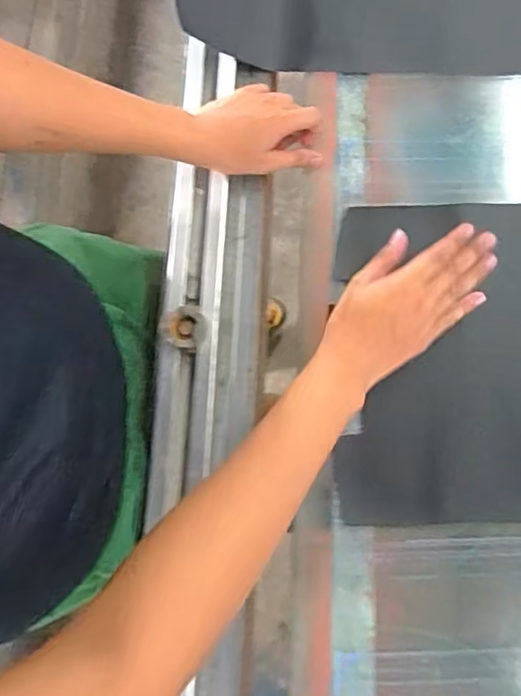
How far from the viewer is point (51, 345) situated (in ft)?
1.358

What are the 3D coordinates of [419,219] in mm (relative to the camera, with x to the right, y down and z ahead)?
(170, -138, 573)

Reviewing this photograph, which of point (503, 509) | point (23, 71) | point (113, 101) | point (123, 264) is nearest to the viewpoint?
point (23, 71)

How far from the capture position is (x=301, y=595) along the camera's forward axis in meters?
0.584

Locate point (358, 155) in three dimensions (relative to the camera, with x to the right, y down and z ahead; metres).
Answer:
(0.108, -0.213, 0.592)

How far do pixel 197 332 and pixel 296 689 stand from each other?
1.037 ft

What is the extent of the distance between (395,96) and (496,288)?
0.246 m

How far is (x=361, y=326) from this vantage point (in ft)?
1.598

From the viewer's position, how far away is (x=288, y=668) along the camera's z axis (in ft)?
1.903

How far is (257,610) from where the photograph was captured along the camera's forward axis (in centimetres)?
58.8

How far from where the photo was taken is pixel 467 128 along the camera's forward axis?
0.572 meters

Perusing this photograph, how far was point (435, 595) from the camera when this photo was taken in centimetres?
55.7

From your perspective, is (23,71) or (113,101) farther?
(113,101)

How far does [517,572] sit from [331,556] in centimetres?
16.9

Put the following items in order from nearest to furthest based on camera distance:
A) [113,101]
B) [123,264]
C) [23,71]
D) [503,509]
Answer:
[23,71], [113,101], [503,509], [123,264]

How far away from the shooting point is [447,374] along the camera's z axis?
1.940ft

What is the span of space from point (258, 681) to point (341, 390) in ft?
0.877

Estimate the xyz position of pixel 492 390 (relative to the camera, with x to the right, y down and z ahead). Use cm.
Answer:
(24.1, 4.0, 57.5)

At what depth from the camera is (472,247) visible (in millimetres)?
491

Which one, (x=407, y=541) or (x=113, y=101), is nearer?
(x=113, y=101)

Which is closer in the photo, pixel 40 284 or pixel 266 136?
pixel 40 284

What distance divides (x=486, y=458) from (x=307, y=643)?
0.223 meters

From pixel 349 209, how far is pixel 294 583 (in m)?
0.352
